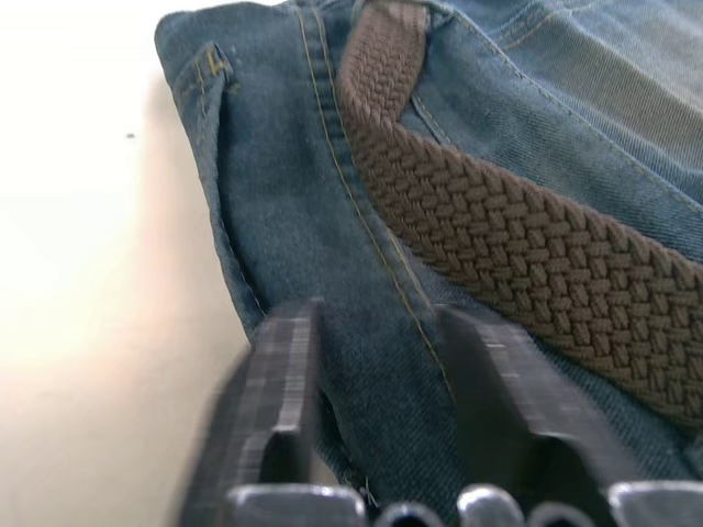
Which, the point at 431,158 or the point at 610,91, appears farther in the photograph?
the point at 610,91

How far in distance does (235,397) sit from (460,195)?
0.221ft

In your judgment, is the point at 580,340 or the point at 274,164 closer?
the point at 580,340

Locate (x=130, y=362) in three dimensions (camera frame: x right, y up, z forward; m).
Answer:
(-0.061, -0.027, 0.118)

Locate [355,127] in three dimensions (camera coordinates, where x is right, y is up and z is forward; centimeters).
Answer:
(0.1, 3.8, 11.8)

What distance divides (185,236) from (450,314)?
3.62 inches

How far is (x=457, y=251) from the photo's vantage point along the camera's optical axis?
10.2 centimetres

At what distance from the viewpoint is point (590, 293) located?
0.301 feet

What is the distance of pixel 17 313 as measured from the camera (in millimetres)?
122

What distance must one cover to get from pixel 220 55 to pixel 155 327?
3.69 inches

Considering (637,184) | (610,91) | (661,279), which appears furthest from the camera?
(610,91)

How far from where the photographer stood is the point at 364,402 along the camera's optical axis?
0.09 meters

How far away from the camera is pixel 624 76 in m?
0.19

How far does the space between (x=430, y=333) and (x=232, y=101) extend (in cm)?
9.4

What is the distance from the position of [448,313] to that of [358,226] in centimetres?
3.5

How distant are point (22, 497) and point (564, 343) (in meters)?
0.13

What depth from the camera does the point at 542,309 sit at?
0.309ft

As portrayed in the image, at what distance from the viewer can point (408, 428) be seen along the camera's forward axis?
91mm

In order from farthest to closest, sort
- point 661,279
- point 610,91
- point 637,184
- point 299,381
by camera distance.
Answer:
1. point 610,91
2. point 637,184
3. point 661,279
4. point 299,381

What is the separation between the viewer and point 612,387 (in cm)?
9.0

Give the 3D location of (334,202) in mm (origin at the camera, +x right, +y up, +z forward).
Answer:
(-5, 17, 117)

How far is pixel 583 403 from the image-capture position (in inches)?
2.36
